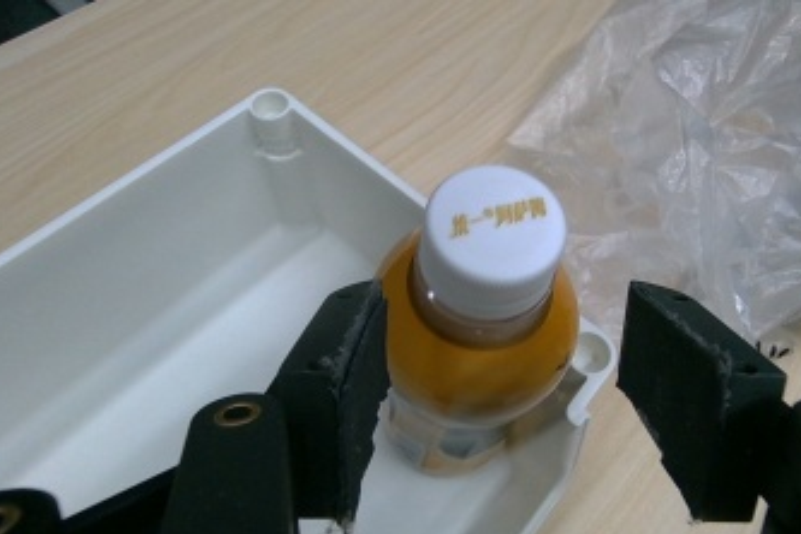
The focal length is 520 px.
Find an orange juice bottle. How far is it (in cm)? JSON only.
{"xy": [475, 280], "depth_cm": 10.1}
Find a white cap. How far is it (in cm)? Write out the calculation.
Location: (491, 241)
Edges: (478, 318), (506, 167)
Span in the image = sqrt((506 - 478)**2 + (318 - 167)**2) = 154 px
True span ~ 3.3 cm
Distance from the camera = focal length * true span / span in the image = 520 * 3.3 / 154 = 11.1 cm
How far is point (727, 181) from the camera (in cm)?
26.0
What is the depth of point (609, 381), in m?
0.266
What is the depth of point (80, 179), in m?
0.295
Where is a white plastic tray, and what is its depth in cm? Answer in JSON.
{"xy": [135, 316], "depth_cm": 24.7}
